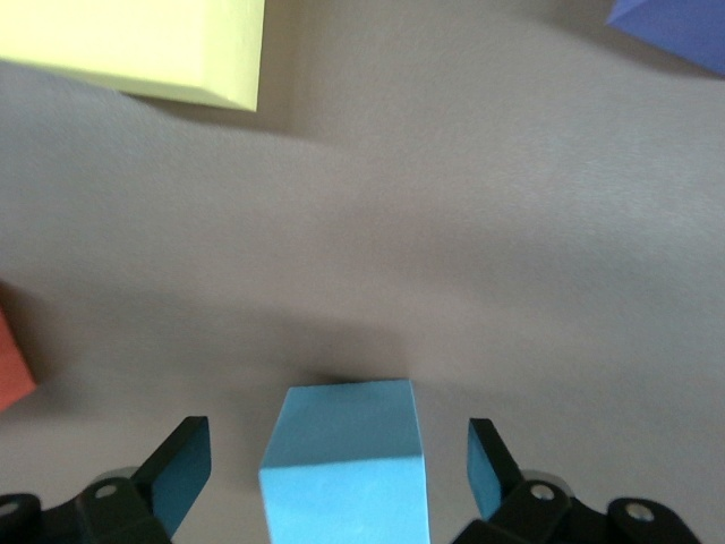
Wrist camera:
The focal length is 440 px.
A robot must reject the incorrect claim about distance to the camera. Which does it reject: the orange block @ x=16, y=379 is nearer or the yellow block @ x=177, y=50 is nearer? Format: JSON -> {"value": "the orange block is nearer"}
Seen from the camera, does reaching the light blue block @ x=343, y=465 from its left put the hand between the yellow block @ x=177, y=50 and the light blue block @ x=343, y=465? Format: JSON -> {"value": "yes"}
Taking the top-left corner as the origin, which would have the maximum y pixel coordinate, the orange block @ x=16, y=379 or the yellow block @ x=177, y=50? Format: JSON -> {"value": "the orange block"}
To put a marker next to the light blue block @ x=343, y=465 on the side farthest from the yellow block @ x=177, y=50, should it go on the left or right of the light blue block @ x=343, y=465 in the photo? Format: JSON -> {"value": "right"}
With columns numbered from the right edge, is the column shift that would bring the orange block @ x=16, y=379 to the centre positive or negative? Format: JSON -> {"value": "negative"}
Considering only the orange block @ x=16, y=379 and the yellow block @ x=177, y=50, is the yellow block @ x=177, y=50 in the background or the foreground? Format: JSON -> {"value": "the foreground"}
